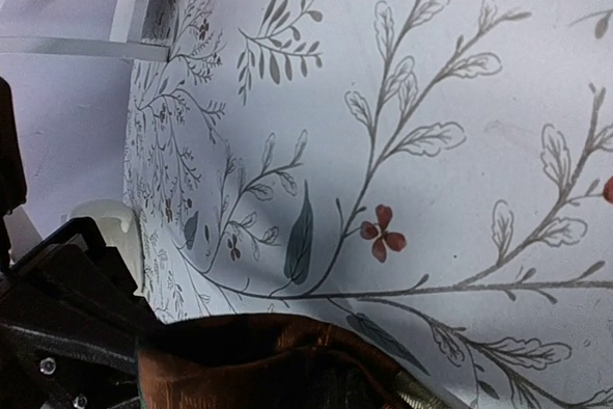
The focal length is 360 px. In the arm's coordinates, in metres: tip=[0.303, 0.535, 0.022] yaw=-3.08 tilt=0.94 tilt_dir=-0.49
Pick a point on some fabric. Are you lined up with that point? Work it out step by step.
Fabric: at (224, 380)
Where the gripper would land if lowered straight down: (338, 382)
Gap right in the image ~ 0.001 m
Gap up in the image ~ 0.013 m
Image right, in the arm's axes = (cos(yaw), sin(yaw)) = (cos(-3.08), sin(-3.08)) = (-0.998, -0.062)
Image up, in the arm's axes = (-sin(yaw), cos(yaw)) = (0.062, -0.998)
Move = gap right * image right + gap up * image up = 0.001 * (-0.998, -0.062) + 0.013 * (0.062, -0.998) = (0.000, -0.013) m
New position = tip + move = (0.303, 0.535) + (0.000, -0.013) = (0.303, 0.522) m
Length of the move = sqrt(0.000**2 + (-0.013)**2) = 0.013 m
Lined up (within 0.02 m)? 0.013 < 0.02, so yes
